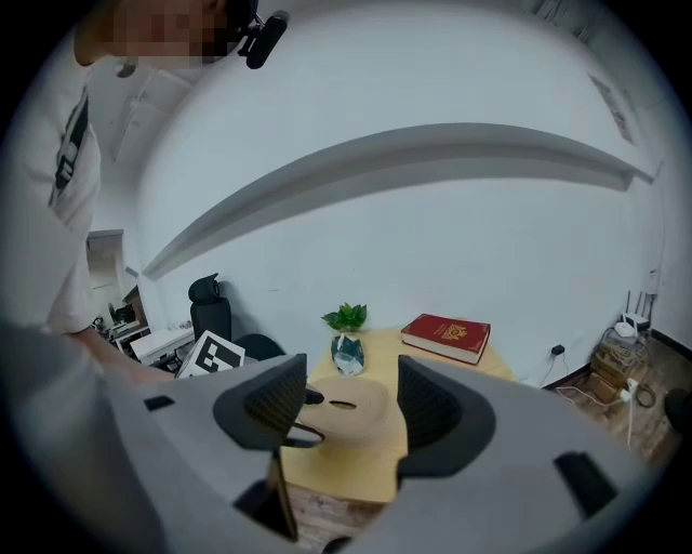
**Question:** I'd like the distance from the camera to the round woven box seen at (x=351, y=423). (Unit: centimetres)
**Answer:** 26.0 centimetres.

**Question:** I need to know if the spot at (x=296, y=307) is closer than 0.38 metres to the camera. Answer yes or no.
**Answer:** no

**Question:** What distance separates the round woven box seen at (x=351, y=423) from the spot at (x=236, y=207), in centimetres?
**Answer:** That's roughly 106.3 centimetres.

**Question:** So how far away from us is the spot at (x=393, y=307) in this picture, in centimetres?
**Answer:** Estimated at 70.9 centimetres.

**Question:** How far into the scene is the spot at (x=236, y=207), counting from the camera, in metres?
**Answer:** It's roughly 0.770 metres from the lens.

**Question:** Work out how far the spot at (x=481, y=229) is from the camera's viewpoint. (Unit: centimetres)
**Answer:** I'd say 55.5 centimetres.

